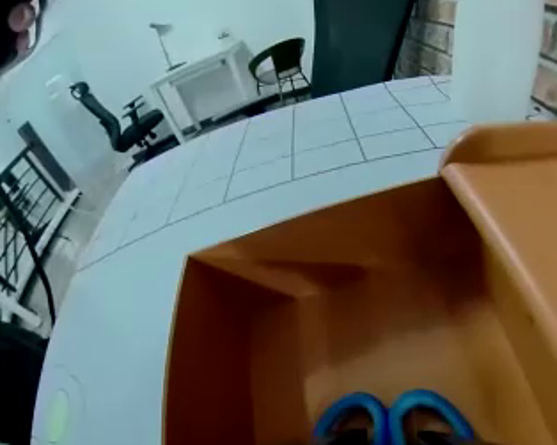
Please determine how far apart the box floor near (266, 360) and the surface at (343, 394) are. roughly 0.046 m
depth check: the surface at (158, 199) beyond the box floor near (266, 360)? Yep.
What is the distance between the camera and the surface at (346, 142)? 0.272 m or so.
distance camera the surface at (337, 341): I'd say 0.122 m.
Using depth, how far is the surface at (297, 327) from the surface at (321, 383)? That's roughly 0.035 m.
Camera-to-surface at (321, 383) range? The camera is 0.111 m from the surface at (321, 383).
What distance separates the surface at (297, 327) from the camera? Approximately 0.138 m.
